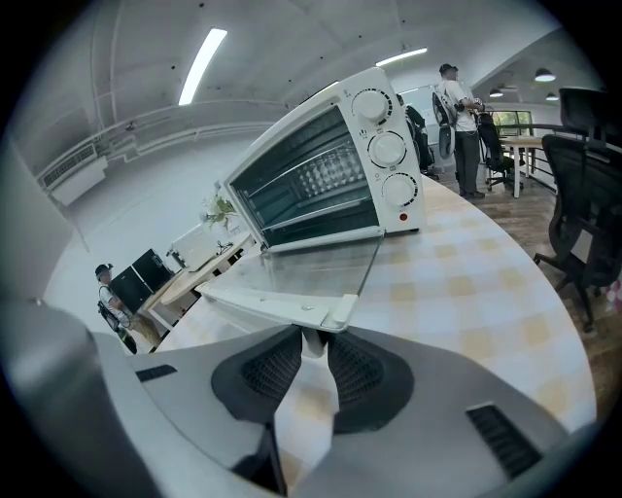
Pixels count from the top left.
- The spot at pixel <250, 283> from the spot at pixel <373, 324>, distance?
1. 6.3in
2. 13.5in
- 2. 13.5in
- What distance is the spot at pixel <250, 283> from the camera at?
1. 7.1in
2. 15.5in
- 2. 15.5in
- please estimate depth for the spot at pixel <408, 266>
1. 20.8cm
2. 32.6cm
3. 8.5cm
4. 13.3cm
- 1. 20.8cm
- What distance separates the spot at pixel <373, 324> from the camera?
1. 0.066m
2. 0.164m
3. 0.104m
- 2. 0.164m
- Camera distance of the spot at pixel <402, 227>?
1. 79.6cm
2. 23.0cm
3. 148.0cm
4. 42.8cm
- 2. 23.0cm
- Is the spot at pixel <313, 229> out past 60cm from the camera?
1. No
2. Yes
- 1. No
